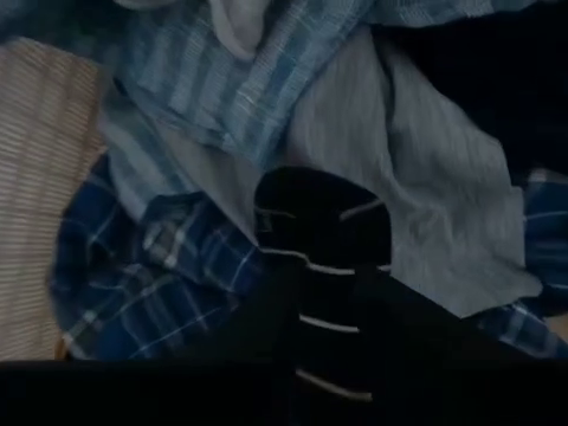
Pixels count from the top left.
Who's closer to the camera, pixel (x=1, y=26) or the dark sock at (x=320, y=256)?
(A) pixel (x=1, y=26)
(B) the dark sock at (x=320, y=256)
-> (B) the dark sock at (x=320, y=256)
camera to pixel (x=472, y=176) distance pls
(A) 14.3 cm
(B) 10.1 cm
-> (A) 14.3 cm
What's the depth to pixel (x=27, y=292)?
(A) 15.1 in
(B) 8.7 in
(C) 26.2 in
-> (B) 8.7 in
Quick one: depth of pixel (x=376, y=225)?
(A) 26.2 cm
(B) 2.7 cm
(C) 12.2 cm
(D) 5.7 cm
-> (C) 12.2 cm
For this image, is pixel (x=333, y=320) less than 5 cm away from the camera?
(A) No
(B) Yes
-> (A) No
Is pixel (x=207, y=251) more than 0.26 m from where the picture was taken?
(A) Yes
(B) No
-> (B) No
